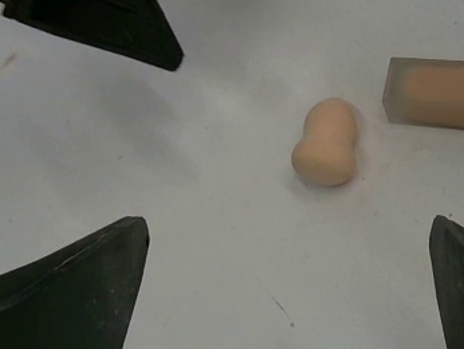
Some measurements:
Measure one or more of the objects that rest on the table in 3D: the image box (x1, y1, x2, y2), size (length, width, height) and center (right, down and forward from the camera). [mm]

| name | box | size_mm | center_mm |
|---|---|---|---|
| beige makeup sponge | [291, 98, 358, 187] | [52, 36, 35] | [60, -18, 321] |

